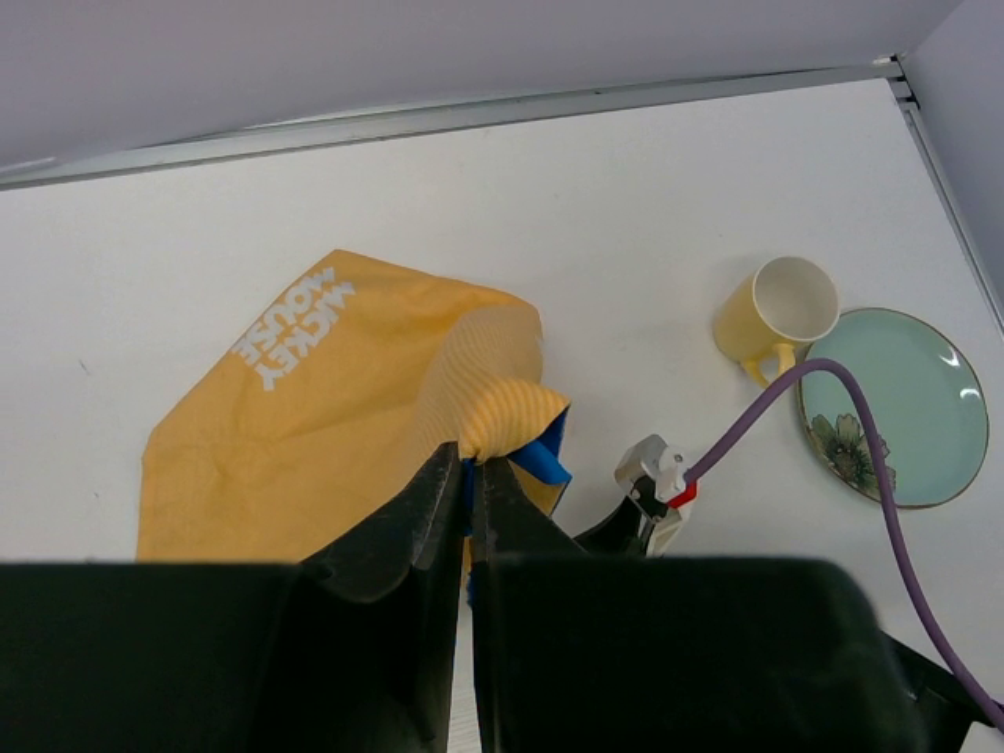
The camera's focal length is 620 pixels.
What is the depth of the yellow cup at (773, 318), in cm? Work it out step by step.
Physical span: about 11.1 cm
Opposite edges: (732, 360), (822, 270)
Apparent span = sqrt((822 - 732)^2 + (360 - 270)^2) = 127 px
Depth = focal length * physical span / apparent span = 620 * 11.1 / 127 = 54.2 cm
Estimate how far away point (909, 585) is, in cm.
56.1
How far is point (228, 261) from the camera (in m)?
0.584
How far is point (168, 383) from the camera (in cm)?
54.8
